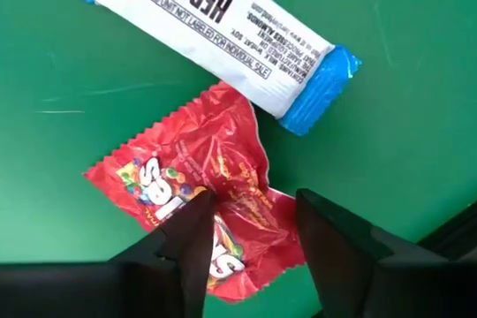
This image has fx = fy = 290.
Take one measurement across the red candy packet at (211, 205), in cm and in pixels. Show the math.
Actual size: about 7.8 cm
Endpoints: (157, 123), (265, 287)
Size in pixels = sqrt((265 - 157)^2 + (287 - 123)^2) = 196 px
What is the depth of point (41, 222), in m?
0.124
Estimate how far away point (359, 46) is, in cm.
10.1
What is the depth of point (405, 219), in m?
0.129
